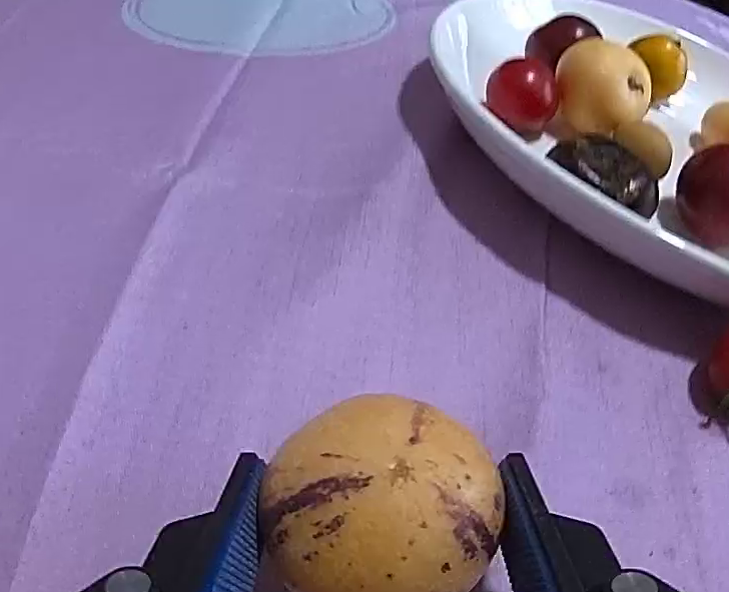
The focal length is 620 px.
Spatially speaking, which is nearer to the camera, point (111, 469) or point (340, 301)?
point (111, 469)

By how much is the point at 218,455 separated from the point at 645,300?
0.154 meters

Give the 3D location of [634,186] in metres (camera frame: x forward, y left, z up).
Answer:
(0.198, -0.094, 0.039)

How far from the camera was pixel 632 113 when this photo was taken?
0.239 meters

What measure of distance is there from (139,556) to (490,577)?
0.264 feet

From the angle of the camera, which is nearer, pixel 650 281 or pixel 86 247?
pixel 86 247

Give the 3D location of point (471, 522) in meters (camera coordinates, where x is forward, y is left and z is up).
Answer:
(0.098, -0.018, -0.038)

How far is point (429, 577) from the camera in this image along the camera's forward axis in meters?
0.095

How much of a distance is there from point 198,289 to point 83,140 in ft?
0.329

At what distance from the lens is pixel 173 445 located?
0.143m

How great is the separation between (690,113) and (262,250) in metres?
0.266

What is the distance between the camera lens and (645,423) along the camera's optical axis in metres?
0.167

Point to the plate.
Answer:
(482,101)

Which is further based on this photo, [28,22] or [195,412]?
[28,22]

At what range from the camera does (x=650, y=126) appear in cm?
23.0

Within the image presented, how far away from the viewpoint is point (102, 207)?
0.651ft

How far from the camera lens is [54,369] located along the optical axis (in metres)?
0.152

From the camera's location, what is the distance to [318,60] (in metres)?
0.295
